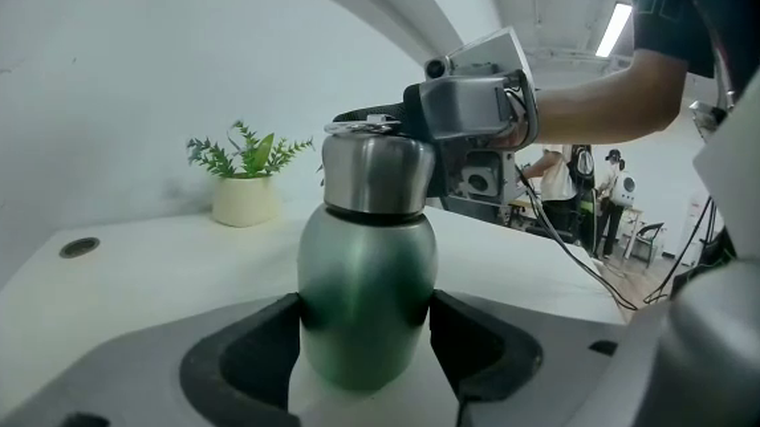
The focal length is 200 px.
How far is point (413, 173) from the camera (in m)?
0.069
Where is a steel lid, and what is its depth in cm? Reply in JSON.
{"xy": [376, 171], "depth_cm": 6.6}
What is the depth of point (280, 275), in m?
0.191
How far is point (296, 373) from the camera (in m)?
0.093
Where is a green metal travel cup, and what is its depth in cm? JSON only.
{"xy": [366, 299], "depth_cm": 6.8}
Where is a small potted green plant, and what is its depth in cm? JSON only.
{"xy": [246, 190], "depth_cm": 28.8}
